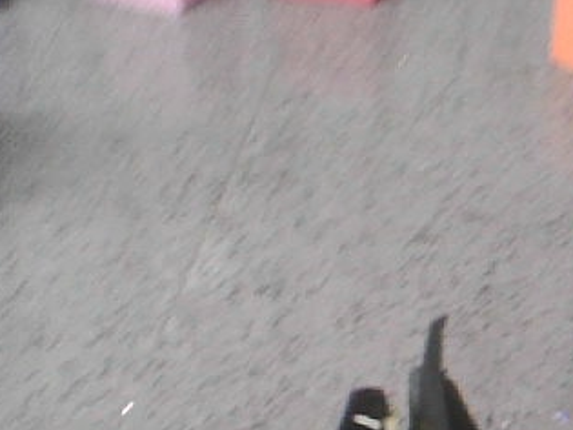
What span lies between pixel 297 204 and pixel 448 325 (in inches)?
3.49

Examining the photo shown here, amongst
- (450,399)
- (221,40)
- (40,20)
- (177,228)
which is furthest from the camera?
(40,20)

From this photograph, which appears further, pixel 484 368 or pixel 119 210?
pixel 119 210

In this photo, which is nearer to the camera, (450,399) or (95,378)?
(450,399)

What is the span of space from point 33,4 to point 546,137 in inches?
11.90

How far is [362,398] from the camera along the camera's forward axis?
10.8cm

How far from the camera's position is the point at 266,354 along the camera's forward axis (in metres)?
0.299

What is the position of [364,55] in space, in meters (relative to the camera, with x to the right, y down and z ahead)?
(0.039, -0.081, 0.451)

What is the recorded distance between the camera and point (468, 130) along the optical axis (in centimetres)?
39.1

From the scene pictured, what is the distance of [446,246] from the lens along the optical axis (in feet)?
1.088

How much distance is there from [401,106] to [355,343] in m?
0.150

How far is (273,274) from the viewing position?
0.329 meters

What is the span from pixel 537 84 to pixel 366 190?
114 mm

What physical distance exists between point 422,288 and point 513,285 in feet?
0.107

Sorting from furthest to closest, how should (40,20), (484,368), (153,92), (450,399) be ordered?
1. (40,20)
2. (153,92)
3. (484,368)
4. (450,399)

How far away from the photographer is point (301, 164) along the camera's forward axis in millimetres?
381

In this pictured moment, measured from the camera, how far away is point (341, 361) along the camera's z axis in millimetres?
293

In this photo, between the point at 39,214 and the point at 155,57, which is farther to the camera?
the point at 155,57

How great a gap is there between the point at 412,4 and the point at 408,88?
8.8 centimetres

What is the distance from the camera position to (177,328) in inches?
12.31

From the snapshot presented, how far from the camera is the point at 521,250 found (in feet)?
1.068

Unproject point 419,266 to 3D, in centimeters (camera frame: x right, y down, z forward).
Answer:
(4.8, 1.9, 32.4)

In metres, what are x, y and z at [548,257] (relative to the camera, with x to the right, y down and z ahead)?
(0.096, 0.016, 0.321)
